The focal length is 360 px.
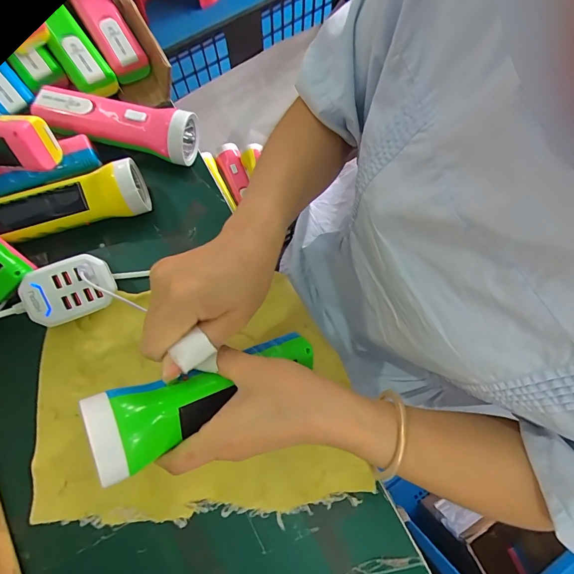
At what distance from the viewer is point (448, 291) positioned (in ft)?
0.792

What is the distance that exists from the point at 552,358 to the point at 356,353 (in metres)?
0.254

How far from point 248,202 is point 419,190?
0.413 feet

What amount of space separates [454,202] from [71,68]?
42.4 centimetres

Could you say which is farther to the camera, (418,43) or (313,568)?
(313,568)

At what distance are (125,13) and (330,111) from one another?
1.064 feet

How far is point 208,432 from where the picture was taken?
0.225 m

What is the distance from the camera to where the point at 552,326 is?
19.2 cm

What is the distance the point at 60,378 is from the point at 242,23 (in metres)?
0.751

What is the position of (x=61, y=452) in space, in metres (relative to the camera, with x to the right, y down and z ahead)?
(-0.197, 0.144, 0.319)

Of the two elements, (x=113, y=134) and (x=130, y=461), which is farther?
(x=113, y=134)

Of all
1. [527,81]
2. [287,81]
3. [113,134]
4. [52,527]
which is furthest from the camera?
[287,81]

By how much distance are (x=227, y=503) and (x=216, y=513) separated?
0.011 m

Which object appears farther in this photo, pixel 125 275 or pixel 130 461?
pixel 125 275

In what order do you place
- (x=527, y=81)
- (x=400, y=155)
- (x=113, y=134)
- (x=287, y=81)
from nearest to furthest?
(x=527, y=81), (x=400, y=155), (x=113, y=134), (x=287, y=81)

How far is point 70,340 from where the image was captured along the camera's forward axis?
342 millimetres

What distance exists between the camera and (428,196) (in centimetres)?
22.1

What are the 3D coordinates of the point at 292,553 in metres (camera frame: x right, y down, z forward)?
(0.004, 0.225, 0.308)

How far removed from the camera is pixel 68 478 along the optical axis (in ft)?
1.030

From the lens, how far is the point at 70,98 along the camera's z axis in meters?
0.371

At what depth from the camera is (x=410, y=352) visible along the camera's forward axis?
309 mm

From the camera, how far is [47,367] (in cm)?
33.6

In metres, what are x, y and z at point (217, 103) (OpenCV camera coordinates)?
(-0.162, -0.430, 0.857)
